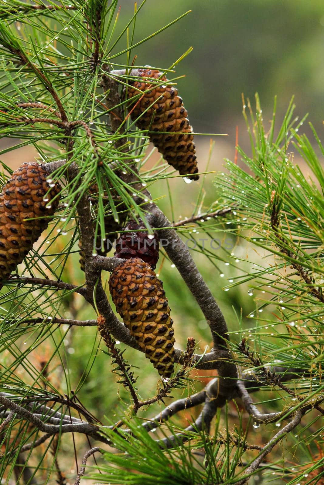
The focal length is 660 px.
At full length, the pine cone seen at (145, 311) measures close to 8.8cm.
The pine cone seen at (145, 311) sits 47.0cm from the camera.
